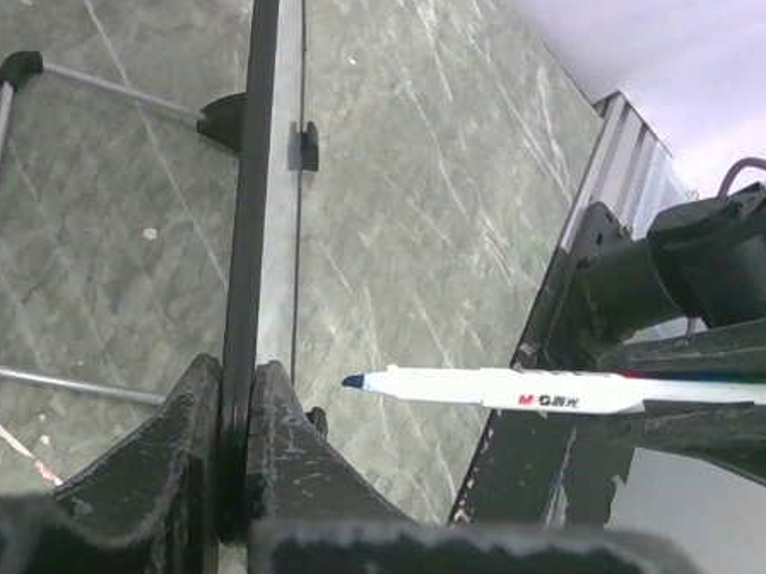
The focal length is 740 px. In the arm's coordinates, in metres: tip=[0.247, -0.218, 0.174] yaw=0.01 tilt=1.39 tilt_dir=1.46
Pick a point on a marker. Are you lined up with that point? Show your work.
Marker: pixel (575, 393)
Going straight down, the gripper lands at: (4, 500)
Offset right in the image ≈ 0.083 m
Offset up in the image ≈ 0.007 m
Image right, in the arm's axes = (cos(yaw), sin(yaw)) = (cos(0.01), sin(0.01)) = (1.000, 0.010)
Image up, in the arm's axes = (-sin(yaw), cos(yaw)) = (-0.010, 1.000)
Move = offset right * image right + offset up * image up = 0.083 * (1.000, 0.010) + 0.007 * (-0.010, 1.000) = (0.083, 0.008) m
New position = tip + move = (0.247, -0.218) + (0.083, 0.008) = (0.330, -0.210) m
Length of the move = sqrt(0.083^2 + 0.008^2) = 0.083 m
Lined up (within 0.02 m)? 0.083 >= 0.02, so no
